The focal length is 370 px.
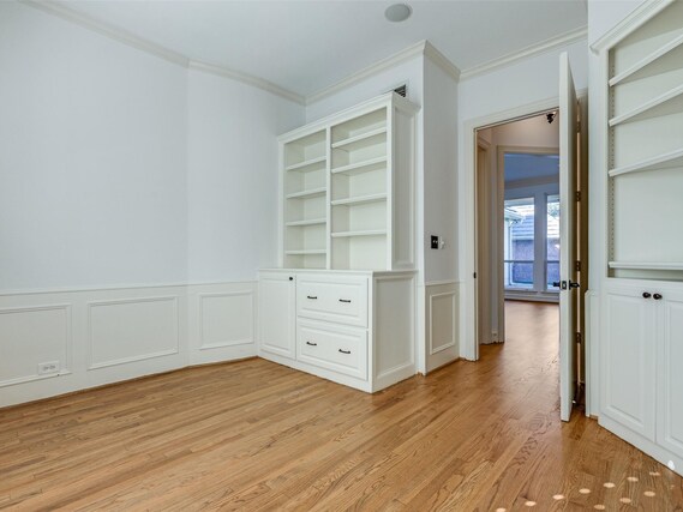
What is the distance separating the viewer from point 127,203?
3.20 m

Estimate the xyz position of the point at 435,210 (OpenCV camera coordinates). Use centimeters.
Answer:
(86, -41, 337)

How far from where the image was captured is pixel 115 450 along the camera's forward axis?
81.3 inches

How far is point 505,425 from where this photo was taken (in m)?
2.23

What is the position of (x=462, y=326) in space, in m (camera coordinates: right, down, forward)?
(1.21, 0.70, 3.68)

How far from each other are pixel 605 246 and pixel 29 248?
149 inches

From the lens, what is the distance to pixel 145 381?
3.18m

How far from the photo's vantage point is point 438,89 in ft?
11.2

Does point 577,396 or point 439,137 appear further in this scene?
point 439,137

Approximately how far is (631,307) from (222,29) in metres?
3.48

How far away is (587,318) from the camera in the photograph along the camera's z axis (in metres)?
2.31

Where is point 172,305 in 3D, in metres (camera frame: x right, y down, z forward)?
(-1.52, 0.44, 3.44)

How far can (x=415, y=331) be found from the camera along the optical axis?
3222 mm

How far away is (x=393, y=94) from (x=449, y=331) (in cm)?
218

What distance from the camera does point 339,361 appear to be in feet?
10.0

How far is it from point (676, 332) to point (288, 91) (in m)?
3.97

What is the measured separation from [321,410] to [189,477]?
3.10 ft

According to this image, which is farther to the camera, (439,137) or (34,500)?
(439,137)

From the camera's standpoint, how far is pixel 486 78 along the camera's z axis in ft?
11.5

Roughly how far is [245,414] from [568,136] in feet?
8.83

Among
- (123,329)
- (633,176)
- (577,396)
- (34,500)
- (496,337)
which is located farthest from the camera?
(496,337)

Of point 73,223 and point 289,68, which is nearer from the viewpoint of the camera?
point 73,223

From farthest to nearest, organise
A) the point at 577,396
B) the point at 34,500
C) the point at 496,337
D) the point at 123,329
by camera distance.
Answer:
1. the point at 496,337
2. the point at 123,329
3. the point at 577,396
4. the point at 34,500
